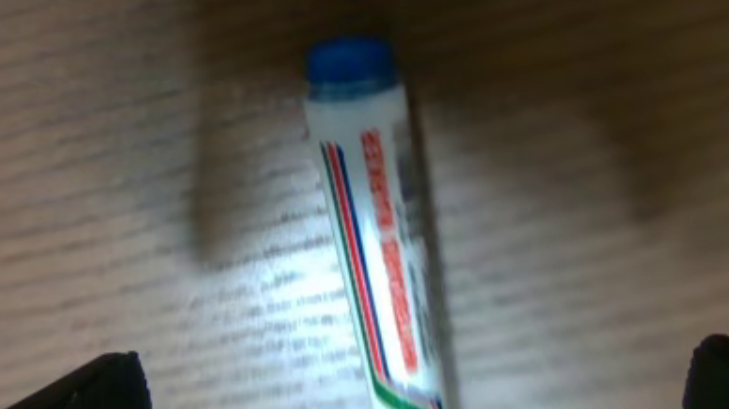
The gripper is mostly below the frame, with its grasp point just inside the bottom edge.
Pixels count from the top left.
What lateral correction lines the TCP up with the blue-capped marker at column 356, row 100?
left by 7 mm
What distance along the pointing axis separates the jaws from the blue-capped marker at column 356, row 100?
12 mm
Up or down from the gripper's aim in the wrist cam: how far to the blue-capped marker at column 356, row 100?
up by 45 mm
